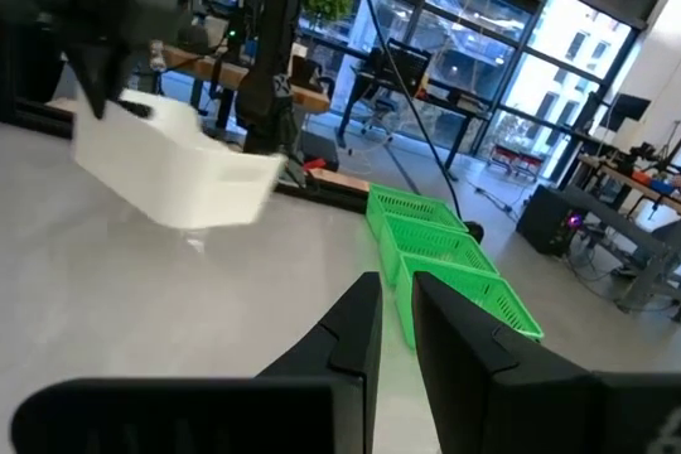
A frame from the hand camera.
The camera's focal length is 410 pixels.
<question>left or right to line up w/ the translucent white basket @ (x=175, y=164)?</question>
<answer>left</answer>
<question>Measured only along the gripper's pointing direction, how far away from the fingertips is the translucent white basket @ (x=175, y=164)? Measure in meters. Number only.</question>
<answer>0.271</answer>
